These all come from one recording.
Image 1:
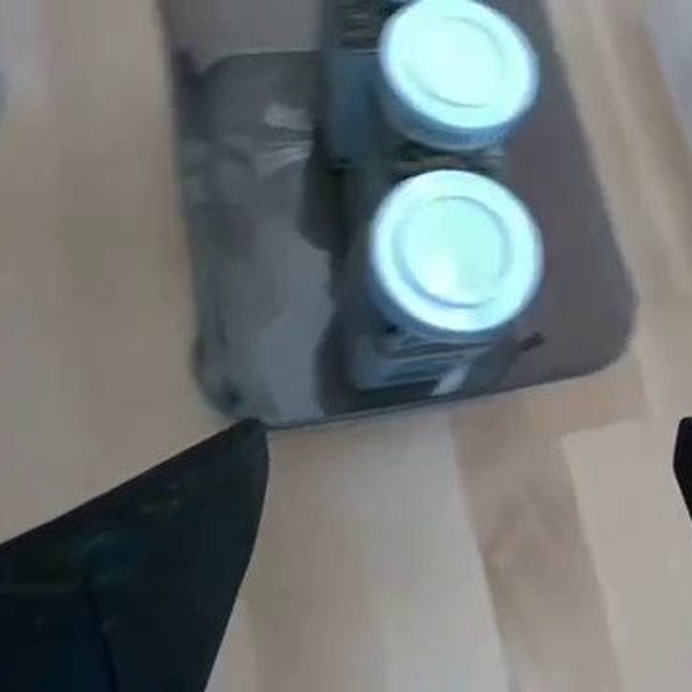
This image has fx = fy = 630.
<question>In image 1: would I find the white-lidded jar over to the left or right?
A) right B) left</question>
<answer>A</answer>
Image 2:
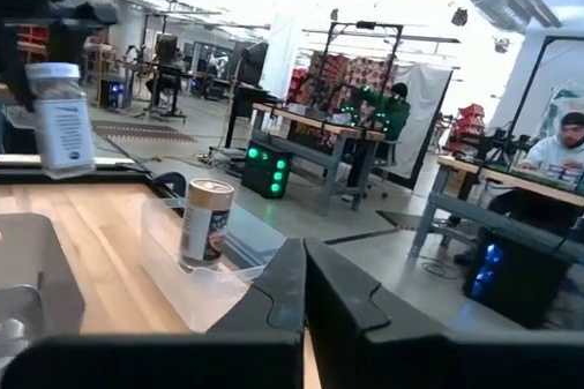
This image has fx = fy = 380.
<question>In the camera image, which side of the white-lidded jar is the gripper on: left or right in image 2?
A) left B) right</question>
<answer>B</answer>
